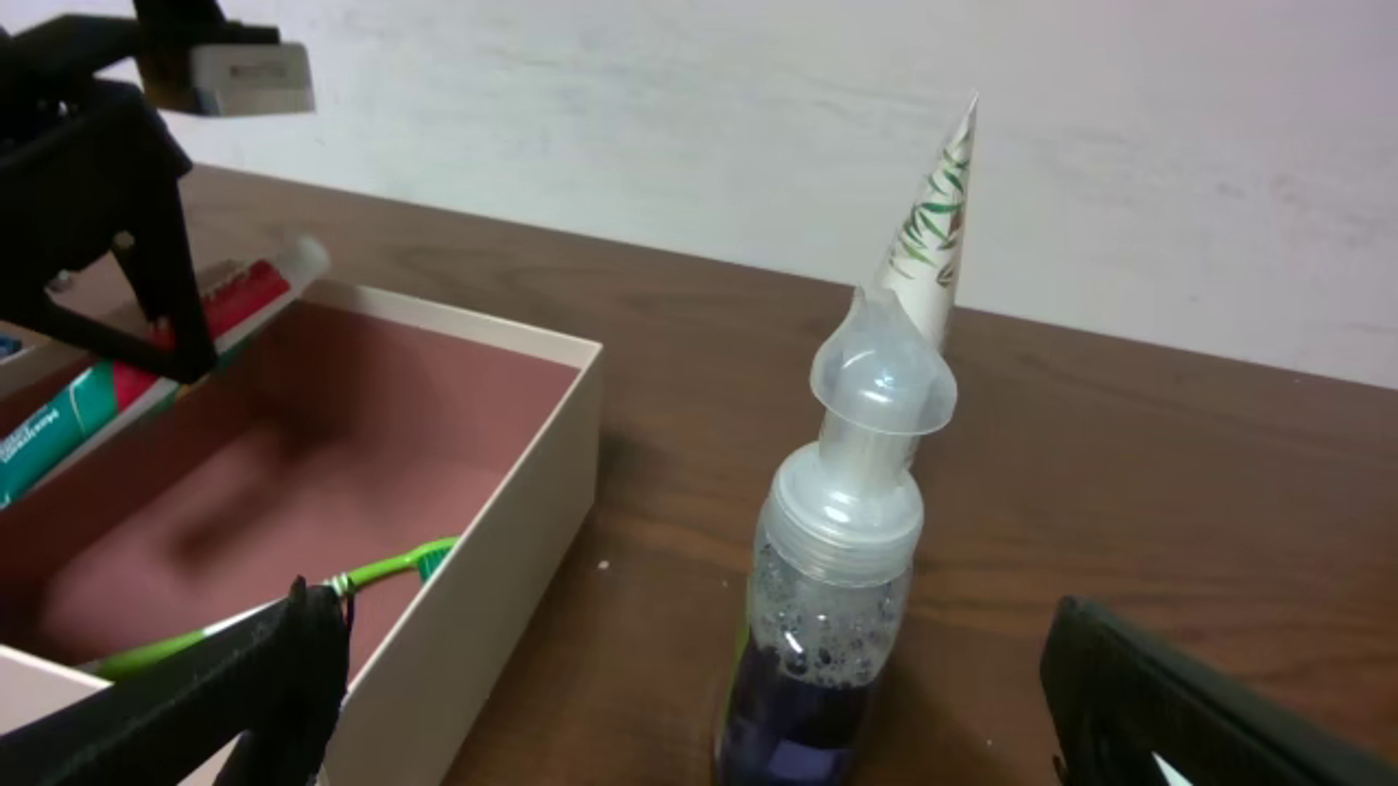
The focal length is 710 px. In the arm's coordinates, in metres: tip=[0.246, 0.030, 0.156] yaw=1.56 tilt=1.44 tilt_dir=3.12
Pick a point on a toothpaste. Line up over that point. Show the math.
Toothpaste: at (114, 394)
Going straight down, the gripper lands: below the image
Gap right in the image ~ -0.194 m
Gap up in the image ~ 0.140 m
Image right, in the arm's axes = (cos(yaw), sin(yaw)) = (cos(1.56), sin(1.56)) = (0.011, 1.000)
Image up, in the arm's axes = (-sin(yaw), cos(yaw)) = (-1.000, 0.011)
Move = gap right * image right + gap up * image up = -0.194 * (0.011, 1.000) + 0.140 * (-1.000, 0.011) = (-0.142, -0.192) m
Target = tip + move = (0.246, 0.030) + (-0.142, -0.192) = (0.104, -0.162) m
Distance to move = sqrt((-0.142)**2 + (-0.192)**2) = 0.239 m
Lined up to begin with (within 0.02 m)? 0.239 >= 0.02, so no
